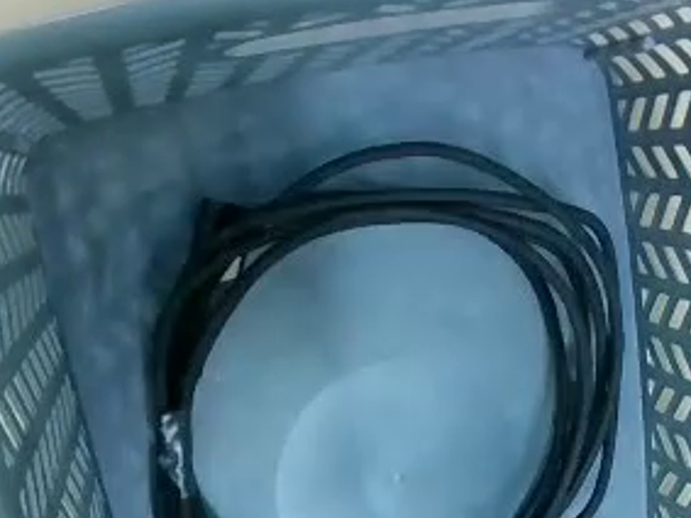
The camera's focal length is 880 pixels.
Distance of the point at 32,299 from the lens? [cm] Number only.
23.5

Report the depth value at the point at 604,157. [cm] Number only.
31.0

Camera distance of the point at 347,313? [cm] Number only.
29.4

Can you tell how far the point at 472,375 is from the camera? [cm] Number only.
30.7

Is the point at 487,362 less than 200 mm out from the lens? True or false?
false

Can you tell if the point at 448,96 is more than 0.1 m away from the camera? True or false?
true

